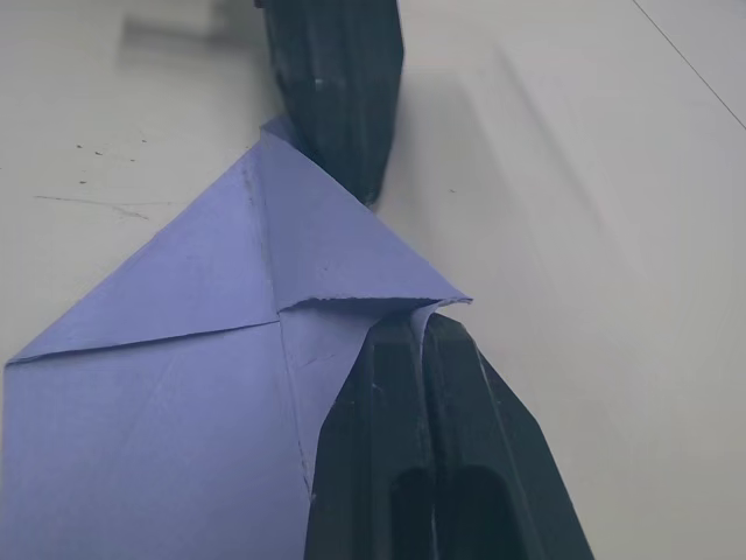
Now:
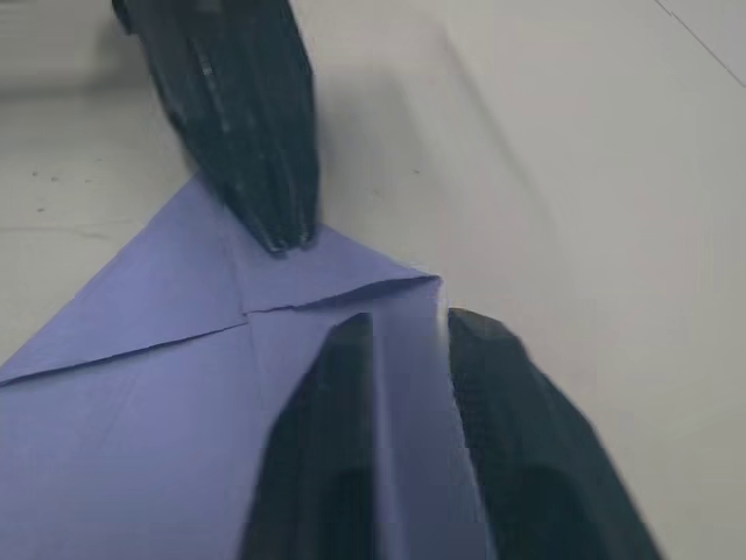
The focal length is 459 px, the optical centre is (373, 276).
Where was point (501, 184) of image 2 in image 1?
[562, 195]
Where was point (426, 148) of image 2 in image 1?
[492, 151]
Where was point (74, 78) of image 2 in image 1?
[163, 29]
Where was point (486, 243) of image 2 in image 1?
[550, 247]
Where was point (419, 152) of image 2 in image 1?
[486, 153]
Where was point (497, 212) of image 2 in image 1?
[559, 221]
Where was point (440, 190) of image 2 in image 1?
[506, 191]
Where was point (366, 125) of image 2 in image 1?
[438, 120]
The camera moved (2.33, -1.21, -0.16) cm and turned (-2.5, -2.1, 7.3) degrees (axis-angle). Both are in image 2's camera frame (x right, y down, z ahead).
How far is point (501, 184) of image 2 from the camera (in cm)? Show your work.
Same point in image 1: (562, 195)
Lens distortion: small
Without the rotation = (562, 195) rotated by (2.5, 2.1, -7.3) degrees = (570, 148)
Shift in x = 570 - 501 = 69 px
Pixels from centre = 570 - 373 = 197 px
Depth = (focal length * move right - pixels from centre * move ahead) / shift = (459 * 2.33 - 197 * (-0.16)) / 69 = (1069.47 - (-31.52)) / 69 = 1100.99 / 69 = 16.0 cm
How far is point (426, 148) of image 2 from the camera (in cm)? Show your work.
Same point in image 1: (492, 151)
Lens distortion: small
Without the rotation = (492, 151) rotated by (2.5, 2.1, -7.3) degrees = (493, 112)
Shift in x = 493 - 426 = 67 px
Pixels from centre = 493 - 373 = 120 px
Depth = (focal length * move right - pixels from centre * move ahead) / shift = (459 * 2.33 - 120 * (-0.16)) / 67 = (1069.47 - (-19.2)) / 67 = 1088.67 / 67 = 16.2 cm
